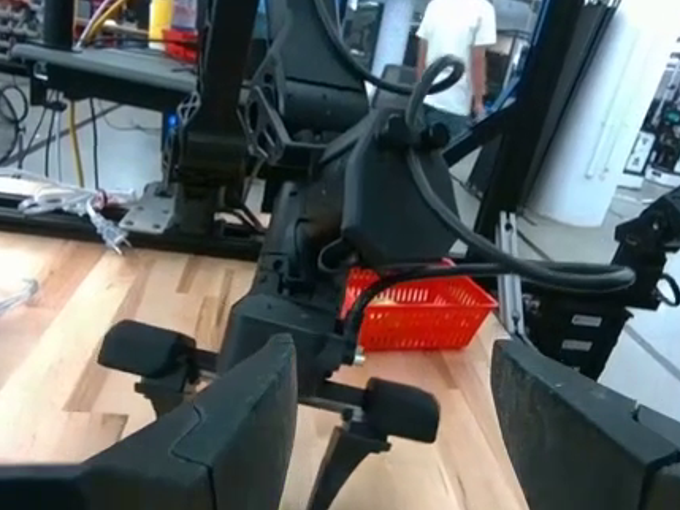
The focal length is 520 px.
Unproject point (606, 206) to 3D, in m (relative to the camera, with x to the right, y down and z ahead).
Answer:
(2.073, -0.374, 3.948)

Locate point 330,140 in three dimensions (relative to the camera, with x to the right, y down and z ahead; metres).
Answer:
(-0.005, -0.066, 0.298)

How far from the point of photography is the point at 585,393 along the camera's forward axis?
0.078 meters

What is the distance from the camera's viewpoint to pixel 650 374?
225.9 cm

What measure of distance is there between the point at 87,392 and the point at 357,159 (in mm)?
267

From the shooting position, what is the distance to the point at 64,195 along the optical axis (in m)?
0.614

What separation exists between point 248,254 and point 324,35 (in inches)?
13.17

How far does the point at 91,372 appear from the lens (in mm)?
383

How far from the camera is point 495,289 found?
2.068 feet

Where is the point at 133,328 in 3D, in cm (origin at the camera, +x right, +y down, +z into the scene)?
(-11.2, 4.0, 28.0)

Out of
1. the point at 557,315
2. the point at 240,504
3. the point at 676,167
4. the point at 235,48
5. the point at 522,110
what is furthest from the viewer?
the point at 676,167

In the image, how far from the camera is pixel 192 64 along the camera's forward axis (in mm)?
1131

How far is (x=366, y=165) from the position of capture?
0.232 meters

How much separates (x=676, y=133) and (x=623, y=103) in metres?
1.197

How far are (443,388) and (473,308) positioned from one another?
0.090 m

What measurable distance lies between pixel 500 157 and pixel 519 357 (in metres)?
0.553

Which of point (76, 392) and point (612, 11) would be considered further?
point (612, 11)

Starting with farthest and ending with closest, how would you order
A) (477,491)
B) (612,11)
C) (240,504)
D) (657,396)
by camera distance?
(612,11) > (657,396) > (477,491) > (240,504)

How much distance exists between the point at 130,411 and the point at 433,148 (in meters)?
0.270

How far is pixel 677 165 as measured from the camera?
4.514 m

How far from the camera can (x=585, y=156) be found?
12.483ft

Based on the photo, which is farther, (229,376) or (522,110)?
(522,110)

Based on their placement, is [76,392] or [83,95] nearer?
[76,392]
